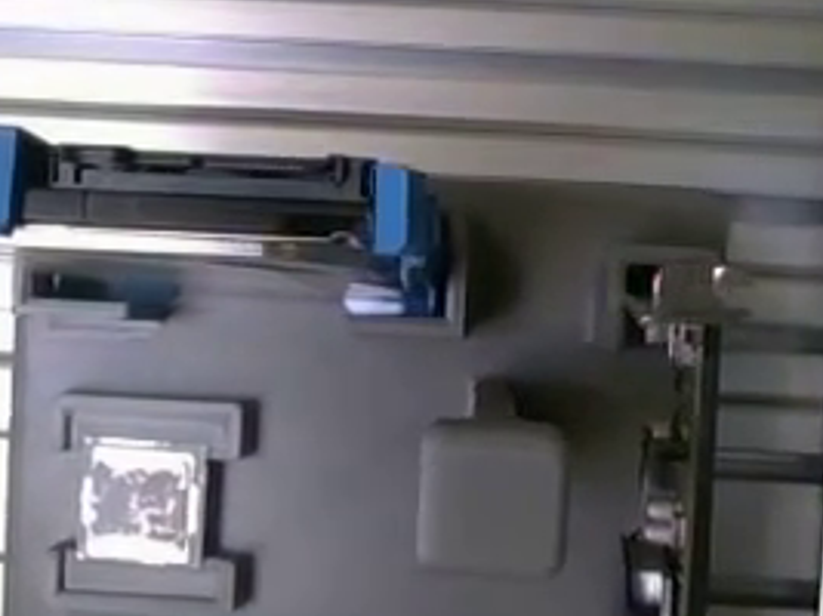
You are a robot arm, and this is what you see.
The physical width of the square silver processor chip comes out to 4 cm.
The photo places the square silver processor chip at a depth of 36 cm.
